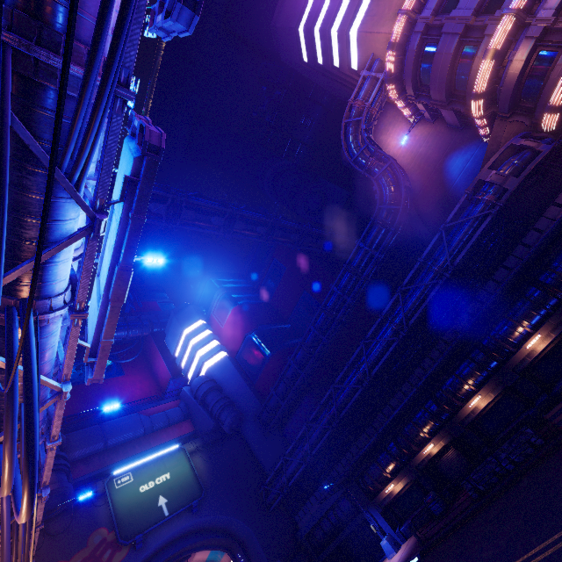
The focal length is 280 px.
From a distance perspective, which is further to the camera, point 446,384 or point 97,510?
point 97,510

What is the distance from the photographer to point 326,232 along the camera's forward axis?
1353 inches

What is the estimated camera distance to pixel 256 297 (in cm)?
4884

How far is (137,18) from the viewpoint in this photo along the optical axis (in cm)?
461

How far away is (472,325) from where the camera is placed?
613 inches

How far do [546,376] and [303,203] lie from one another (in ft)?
111

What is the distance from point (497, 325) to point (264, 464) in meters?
28.3

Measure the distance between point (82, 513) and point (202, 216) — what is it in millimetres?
26245

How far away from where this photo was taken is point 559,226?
14.6 metres

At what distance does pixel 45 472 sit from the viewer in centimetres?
913

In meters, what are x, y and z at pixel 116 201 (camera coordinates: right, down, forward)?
(-3.47, -1.67, 5.92)

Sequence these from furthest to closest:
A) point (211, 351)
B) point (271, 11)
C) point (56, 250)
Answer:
1. point (271, 11)
2. point (211, 351)
3. point (56, 250)

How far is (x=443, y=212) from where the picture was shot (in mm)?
27953

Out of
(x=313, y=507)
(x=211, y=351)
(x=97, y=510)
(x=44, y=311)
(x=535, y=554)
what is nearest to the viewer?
(x=44, y=311)

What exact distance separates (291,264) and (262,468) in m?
27.6

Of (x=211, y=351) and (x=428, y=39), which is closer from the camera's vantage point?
(x=428, y=39)

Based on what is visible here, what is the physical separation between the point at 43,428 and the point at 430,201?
3285 cm

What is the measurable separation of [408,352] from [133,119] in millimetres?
21835

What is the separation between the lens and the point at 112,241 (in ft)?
24.2

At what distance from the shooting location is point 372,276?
89.7 feet

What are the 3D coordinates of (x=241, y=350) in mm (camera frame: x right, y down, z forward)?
(-5887, 10287, 41406)

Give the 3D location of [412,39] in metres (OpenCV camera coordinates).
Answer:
(10.18, -18.70, 21.80)

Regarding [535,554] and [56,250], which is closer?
[56,250]
